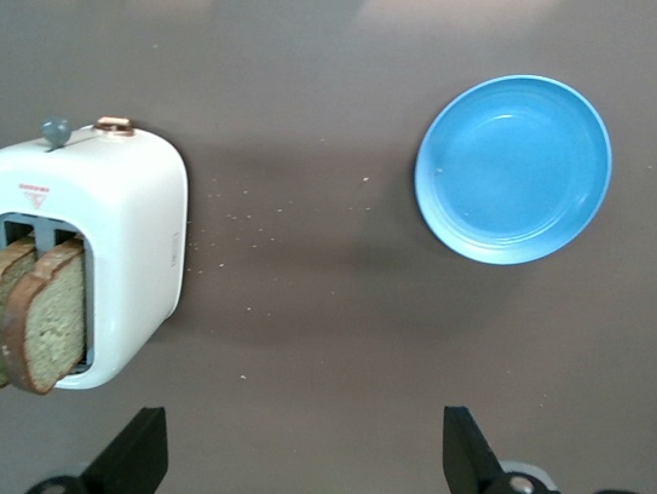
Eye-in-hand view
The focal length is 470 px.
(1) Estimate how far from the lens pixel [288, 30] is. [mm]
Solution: 470 millimetres
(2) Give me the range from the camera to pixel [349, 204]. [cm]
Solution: 52.8 centimetres
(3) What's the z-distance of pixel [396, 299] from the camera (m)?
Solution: 0.565 metres
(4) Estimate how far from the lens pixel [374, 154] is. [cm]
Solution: 50.7 centimetres
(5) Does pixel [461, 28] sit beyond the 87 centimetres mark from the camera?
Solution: No
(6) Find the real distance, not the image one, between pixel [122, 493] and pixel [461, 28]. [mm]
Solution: 477 millimetres
